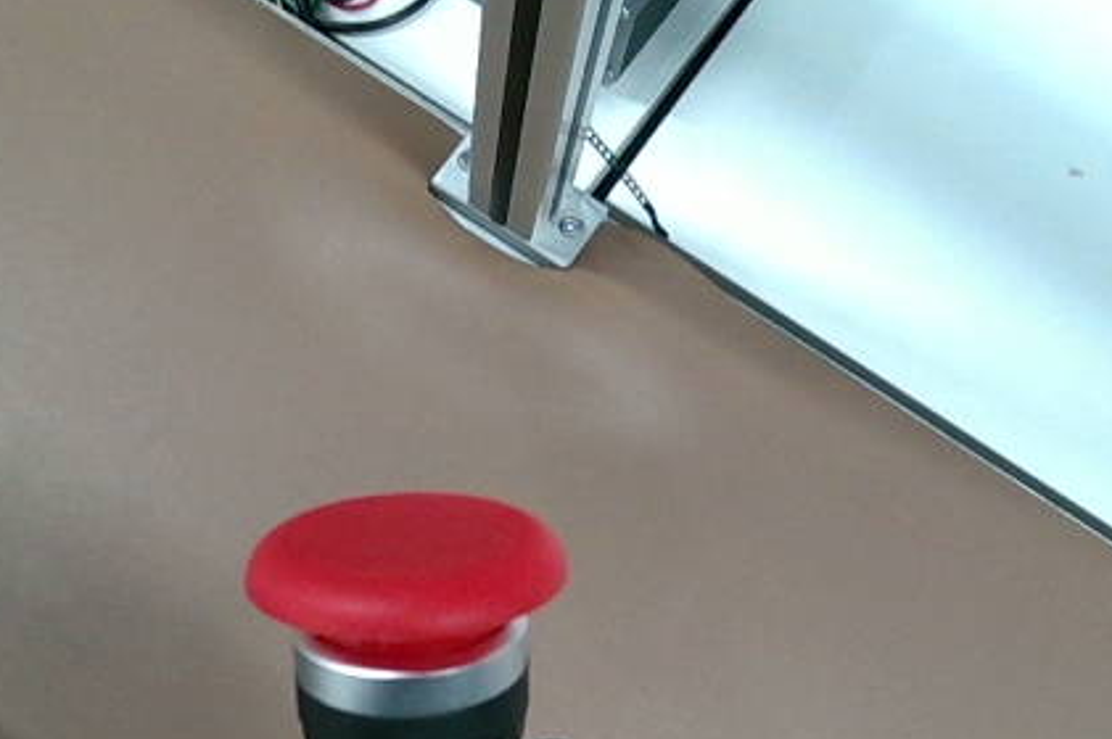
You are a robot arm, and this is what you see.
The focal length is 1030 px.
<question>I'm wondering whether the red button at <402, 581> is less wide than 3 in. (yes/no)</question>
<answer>Yes</answer>
